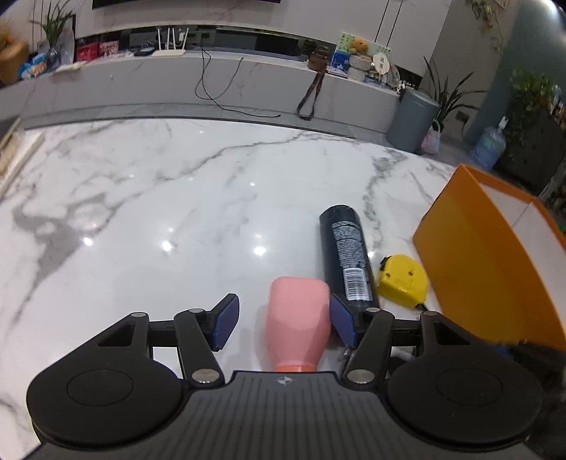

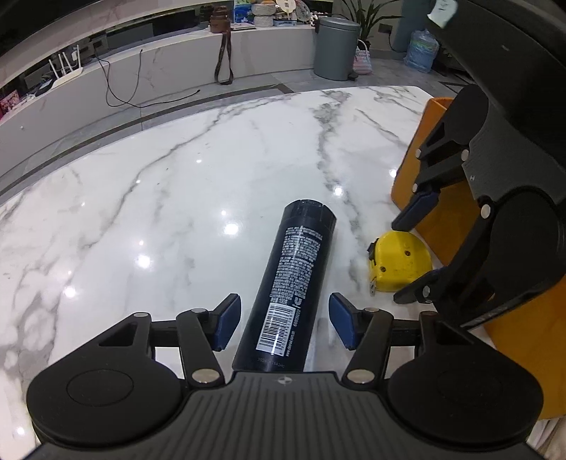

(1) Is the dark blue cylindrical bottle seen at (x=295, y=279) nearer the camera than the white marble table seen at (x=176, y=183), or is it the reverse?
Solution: the dark blue cylindrical bottle
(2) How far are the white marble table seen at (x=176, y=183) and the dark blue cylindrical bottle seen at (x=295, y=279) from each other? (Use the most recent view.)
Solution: 16.8 cm
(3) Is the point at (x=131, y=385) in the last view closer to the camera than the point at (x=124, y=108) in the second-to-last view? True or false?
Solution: true
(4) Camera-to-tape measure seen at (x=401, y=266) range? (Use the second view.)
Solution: 18.8 cm
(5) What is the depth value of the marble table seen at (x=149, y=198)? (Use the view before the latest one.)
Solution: 25.8 cm
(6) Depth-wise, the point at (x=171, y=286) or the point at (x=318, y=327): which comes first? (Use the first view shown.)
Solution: the point at (x=318, y=327)
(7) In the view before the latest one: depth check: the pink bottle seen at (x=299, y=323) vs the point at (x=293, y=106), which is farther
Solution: the point at (x=293, y=106)
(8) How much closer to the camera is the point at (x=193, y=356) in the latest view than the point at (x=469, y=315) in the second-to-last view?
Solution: 12.7 cm
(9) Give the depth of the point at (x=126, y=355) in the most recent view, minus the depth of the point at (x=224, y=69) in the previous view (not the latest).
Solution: -120.1 cm
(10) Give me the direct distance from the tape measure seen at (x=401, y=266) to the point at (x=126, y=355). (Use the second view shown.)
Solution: 18.7 cm
